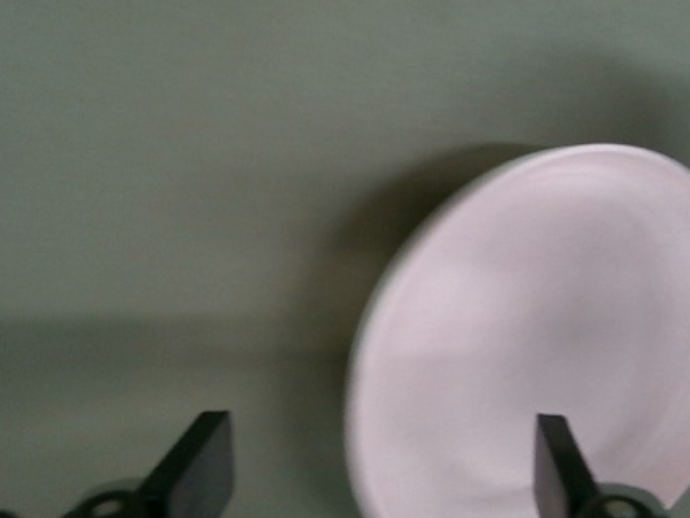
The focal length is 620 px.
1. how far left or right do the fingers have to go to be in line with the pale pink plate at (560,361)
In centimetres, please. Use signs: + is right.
6.9
